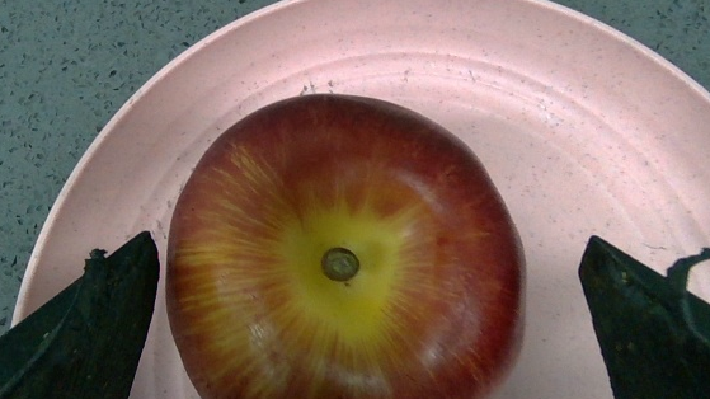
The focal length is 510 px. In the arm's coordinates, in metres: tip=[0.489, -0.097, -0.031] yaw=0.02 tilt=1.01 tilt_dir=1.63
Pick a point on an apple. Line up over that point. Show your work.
Apple: at (343, 344)
Going straight down, the gripper lands at: (368, 252)
Error right in the image ~ -0.005 m
Error up in the image ~ -0.019 m
Image right, in the arm's axes = (cos(yaw), sin(yaw)) = (cos(0.02), sin(0.02)) = (1.000, 0.020)
Image up, in the arm's axes = (-sin(yaw), cos(yaw)) = (-0.020, 1.000)
Move = error right * image right + error up * image up = -0.005 * (1.000, 0.020) + (-0.019) * (-0.020, 1.000) = (-0.005, -0.019) m
Target = tip + move = (0.489, -0.097) + (-0.005, -0.019) = (0.484, -0.116) m
Length of the move = sqrt((-0.005)**2 + (-0.019)**2) = 0.01965 m
Lined up to begin with (within 0.02 m)? 0.01965 < 0.02, so yes
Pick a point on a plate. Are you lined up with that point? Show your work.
Plate: at (521, 90)
Going straight down, the gripper lands at: (368, 252)
Error right in the image ~ 0.055 m
Error up in the image ~ 0.070 m
Image right, in the arm's axes = (cos(yaw), sin(yaw)) = (cos(0.02), sin(0.02)) = (1.000, 0.020)
Image up, in the arm's axes = (-sin(yaw), cos(yaw)) = (-0.020, 1.000)
Move = error right * image right + error up * image up = 0.055 * (1.000, 0.020) + 0.070 * (-0.020, 1.000) = (0.054, 0.071) m
Target = tip + move = (0.489, -0.097) + (0.054, 0.071) = (0.543, -0.026) m
Length of the move = sqrt(0.054**2 + 0.071**2) = 0.089 m
Lined up (within 0.02 m)? 0.089 >= 0.02, so no
